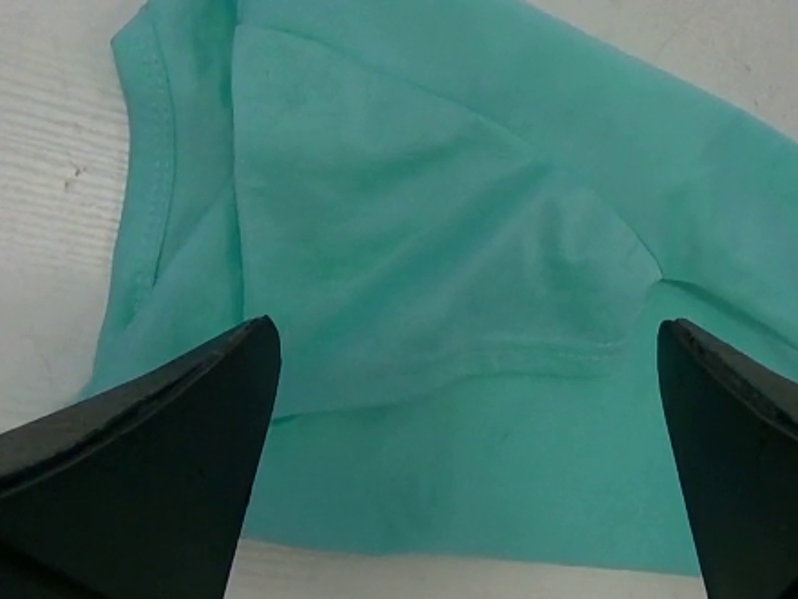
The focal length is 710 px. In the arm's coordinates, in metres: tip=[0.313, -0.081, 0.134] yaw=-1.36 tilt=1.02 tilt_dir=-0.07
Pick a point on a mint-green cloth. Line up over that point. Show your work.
Mint-green cloth: at (467, 201)
Going straight down, the gripper lands at: (351, 318)
Error right in the image ≈ 0.044 m
Error up in the image ≈ 0.045 m
Image right, in the arm's axes = (cos(yaw), sin(yaw)) = (cos(-1.36), sin(-1.36)) = (0.209, -0.978)
Image up, in the arm's axes = (-sin(yaw), cos(yaw)) = (0.978, 0.209)
Move = error right · image right + error up · image up = 0.044 · (0.209, -0.978) + 0.045 · (0.978, 0.209) = (0.053, -0.034) m
New position = tip + move = (0.313, -0.081) + (0.053, -0.034) = (0.366, -0.115) m
Distance to move = √(0.053² + (-0.034)²) = 0.063 m
Lined up already (within 0.02 m)? 0.063 ≥ 0.02, so no
